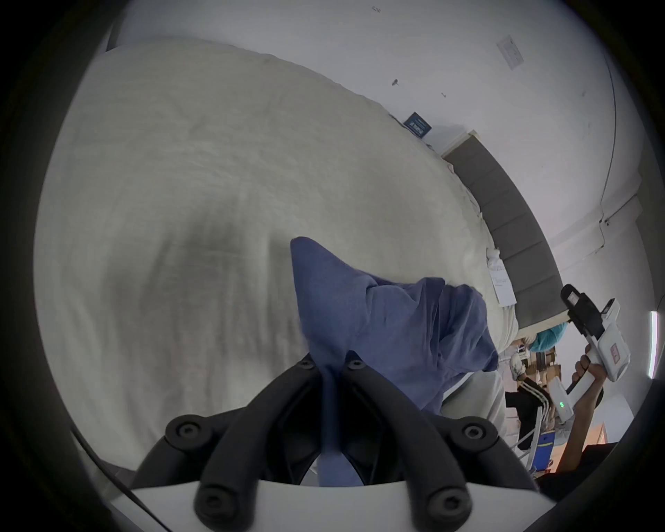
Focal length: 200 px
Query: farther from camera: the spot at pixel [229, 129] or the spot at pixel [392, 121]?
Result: the spot at pixel [392, 121]
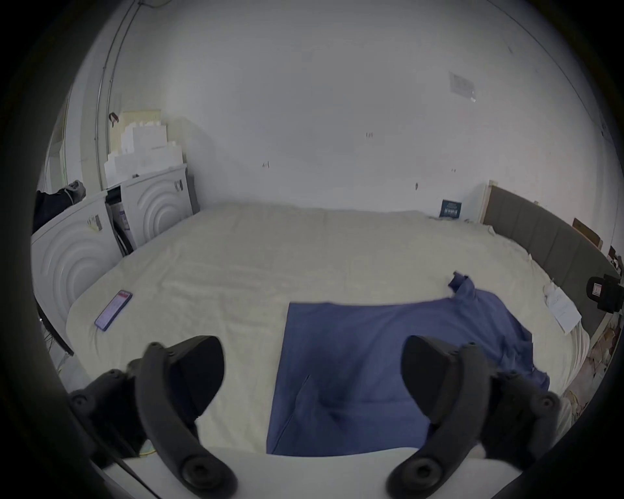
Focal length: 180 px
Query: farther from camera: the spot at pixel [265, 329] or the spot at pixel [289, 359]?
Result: the spot at pixel [265, 329]
